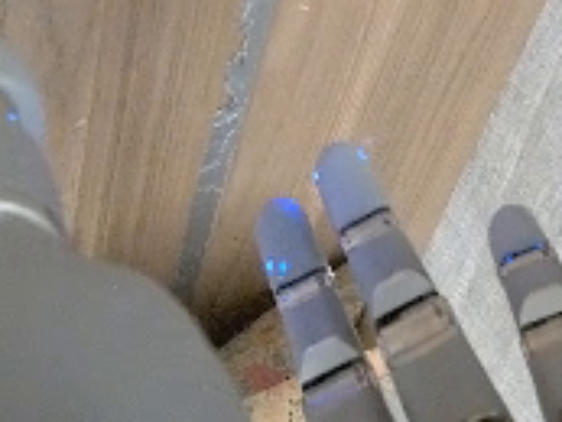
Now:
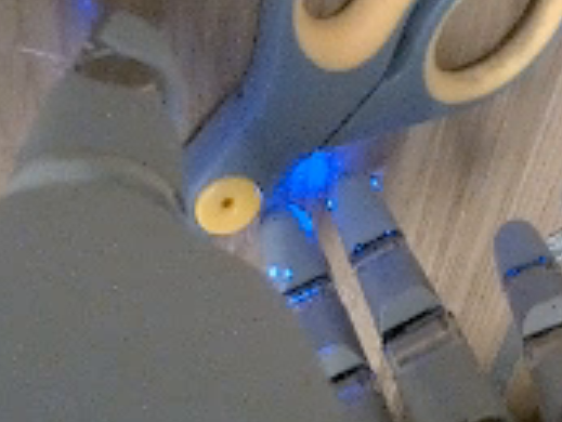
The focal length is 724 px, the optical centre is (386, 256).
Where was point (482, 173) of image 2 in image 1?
[147, 36]
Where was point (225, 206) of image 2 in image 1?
out of view
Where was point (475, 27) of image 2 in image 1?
out of view
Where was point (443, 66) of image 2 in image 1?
out of view
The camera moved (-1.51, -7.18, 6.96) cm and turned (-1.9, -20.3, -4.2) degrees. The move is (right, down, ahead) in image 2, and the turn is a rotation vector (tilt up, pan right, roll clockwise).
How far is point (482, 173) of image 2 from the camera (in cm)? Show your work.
Same point in image 1: (147, 36)
Lens distortion: small, but non-square pixels can throw off triangulation
Depth by eye ≈ 24.3 cm
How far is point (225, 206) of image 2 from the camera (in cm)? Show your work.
Same point in image 1: out of view, so can't triangulate
Depth by eye ≈ 18.2 cm
